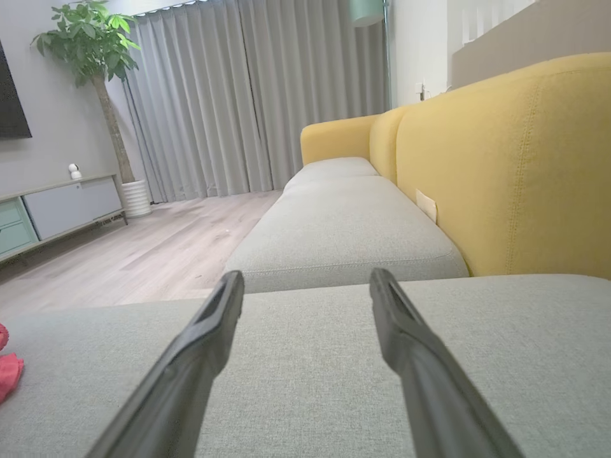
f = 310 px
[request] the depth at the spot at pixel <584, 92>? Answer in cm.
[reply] ~48.0 centimetres
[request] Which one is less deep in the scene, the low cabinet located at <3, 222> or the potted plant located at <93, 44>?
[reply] The low cabinet
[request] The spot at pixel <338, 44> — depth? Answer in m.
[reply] ~3.459 metres
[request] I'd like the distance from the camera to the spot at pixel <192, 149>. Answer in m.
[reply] ~3.894 metres
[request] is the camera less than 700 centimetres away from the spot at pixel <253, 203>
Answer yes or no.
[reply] Yes
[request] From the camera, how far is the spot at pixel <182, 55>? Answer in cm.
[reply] ~360.8 centimetres
